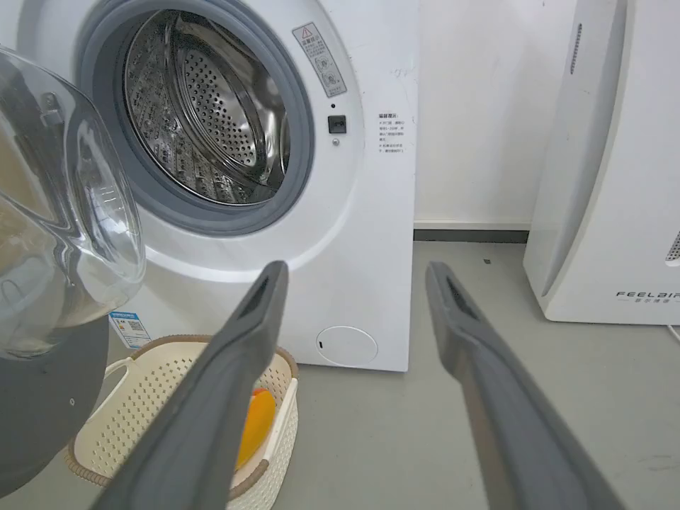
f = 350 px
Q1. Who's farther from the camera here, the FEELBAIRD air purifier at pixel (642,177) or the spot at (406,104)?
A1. FEELBAIRD air purifier at pixel (642,177)

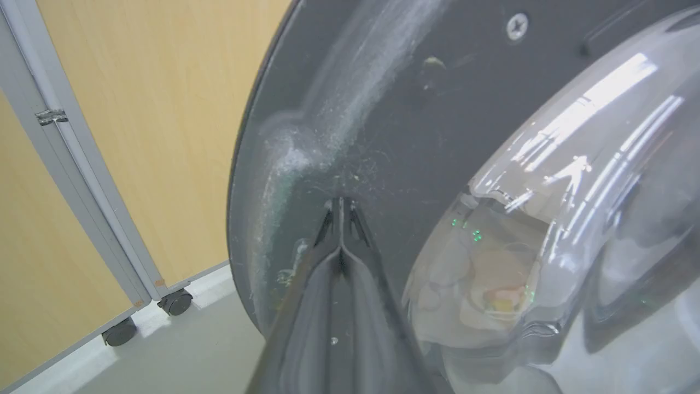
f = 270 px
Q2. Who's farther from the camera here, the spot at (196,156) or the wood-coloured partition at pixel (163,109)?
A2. spot at (196,156)

